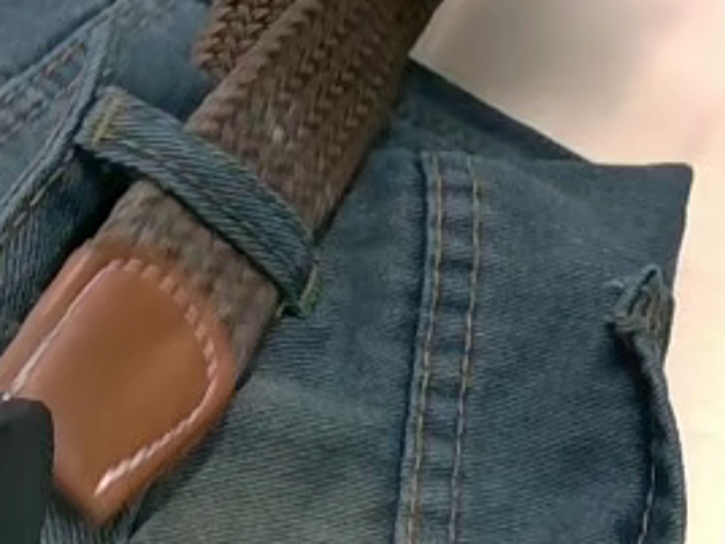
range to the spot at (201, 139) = 0.18 m
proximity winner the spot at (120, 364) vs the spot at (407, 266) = The spot at (120, 364)
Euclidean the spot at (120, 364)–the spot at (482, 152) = 0.11 m
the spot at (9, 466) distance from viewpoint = 0.09 m
